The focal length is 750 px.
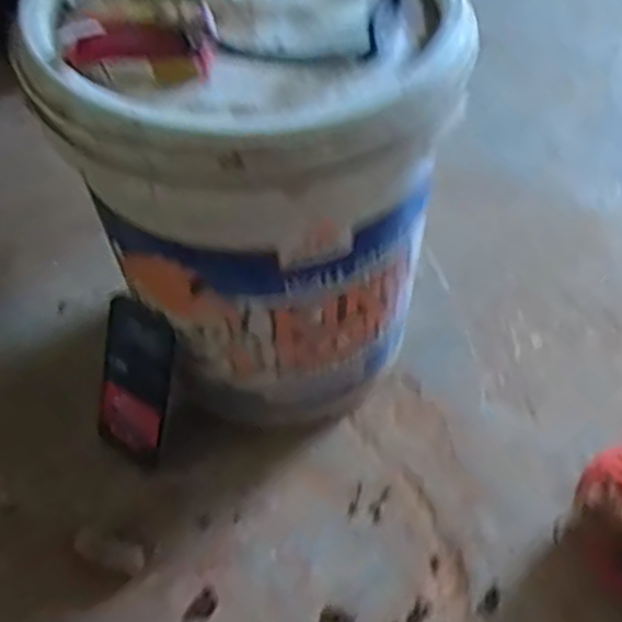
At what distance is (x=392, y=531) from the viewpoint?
0.671m

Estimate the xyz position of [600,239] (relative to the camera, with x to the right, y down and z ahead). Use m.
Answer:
(0.350, -0.087, 0.870)

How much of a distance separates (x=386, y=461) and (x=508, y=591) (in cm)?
15.5

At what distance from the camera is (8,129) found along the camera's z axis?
92.8 centimetres

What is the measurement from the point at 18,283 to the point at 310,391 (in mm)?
395

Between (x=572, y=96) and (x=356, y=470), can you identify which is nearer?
(x=356, y=470)

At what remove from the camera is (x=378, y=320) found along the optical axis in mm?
645

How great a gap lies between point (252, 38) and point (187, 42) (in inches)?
1.96

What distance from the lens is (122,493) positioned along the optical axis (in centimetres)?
68.4

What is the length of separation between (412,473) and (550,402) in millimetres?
162

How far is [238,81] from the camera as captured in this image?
1.592ft

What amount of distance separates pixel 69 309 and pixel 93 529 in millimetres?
255

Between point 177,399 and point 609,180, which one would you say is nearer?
point 177,399

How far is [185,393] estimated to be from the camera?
67.1cm

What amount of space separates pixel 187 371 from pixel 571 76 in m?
0.751

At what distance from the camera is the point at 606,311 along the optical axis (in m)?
0.802

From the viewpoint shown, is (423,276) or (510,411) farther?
(423,276)

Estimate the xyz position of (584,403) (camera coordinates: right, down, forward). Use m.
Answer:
(0.274, 0.093, 0.731)

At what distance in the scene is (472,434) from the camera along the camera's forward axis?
72.4cm

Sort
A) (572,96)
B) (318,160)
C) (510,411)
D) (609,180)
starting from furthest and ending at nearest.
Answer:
(572,96) → (609,180) → (510,411) → (318,160)

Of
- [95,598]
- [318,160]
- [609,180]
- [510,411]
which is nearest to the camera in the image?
[318,160]

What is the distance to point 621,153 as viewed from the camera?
95.7 cm

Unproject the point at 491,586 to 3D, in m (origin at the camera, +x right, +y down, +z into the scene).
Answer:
(0.155, 0.235, 0.638)
